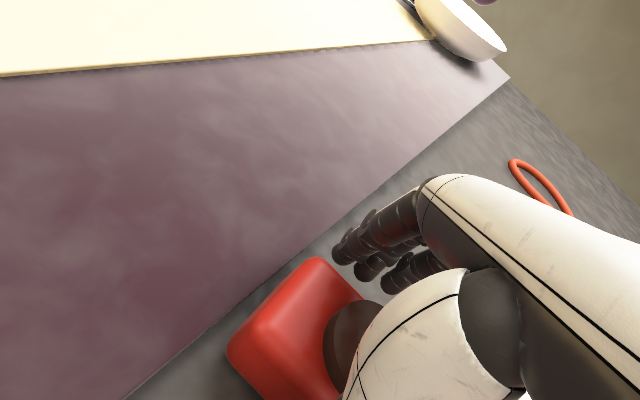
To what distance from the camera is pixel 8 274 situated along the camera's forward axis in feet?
0.580

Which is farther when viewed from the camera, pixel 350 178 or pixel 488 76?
pixel 488 76

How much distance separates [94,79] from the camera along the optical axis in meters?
0.276

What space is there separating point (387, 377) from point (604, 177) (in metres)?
1.524

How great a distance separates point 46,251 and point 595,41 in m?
3.698

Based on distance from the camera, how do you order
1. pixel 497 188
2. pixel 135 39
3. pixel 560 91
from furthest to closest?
pixel 560 91
pixel 135 39
pixel 497 188

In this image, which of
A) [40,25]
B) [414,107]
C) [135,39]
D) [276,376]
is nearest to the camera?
[276,376]

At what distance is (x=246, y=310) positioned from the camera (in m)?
0.252

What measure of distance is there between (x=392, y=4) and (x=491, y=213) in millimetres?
994

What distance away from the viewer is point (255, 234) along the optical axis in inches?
10.71

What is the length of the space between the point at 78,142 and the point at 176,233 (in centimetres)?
9.2

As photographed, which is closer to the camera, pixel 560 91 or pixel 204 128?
pixel 204 128

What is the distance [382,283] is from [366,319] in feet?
0.257

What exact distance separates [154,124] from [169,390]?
196 millimetres

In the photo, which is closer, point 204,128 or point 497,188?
point 497,188

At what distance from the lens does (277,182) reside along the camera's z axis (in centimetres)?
31.8

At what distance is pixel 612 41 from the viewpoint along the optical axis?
2694 mm

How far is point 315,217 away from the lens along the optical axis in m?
0.318

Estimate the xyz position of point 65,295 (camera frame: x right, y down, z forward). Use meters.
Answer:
(-0.136, 0.051, 0.184)

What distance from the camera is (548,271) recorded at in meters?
0.083

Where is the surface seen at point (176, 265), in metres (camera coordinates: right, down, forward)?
(-0.093, 0.043, 0.225)

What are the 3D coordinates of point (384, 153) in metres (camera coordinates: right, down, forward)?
(0.085, -0.061, 0.455)

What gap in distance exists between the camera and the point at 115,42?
0.994 feet
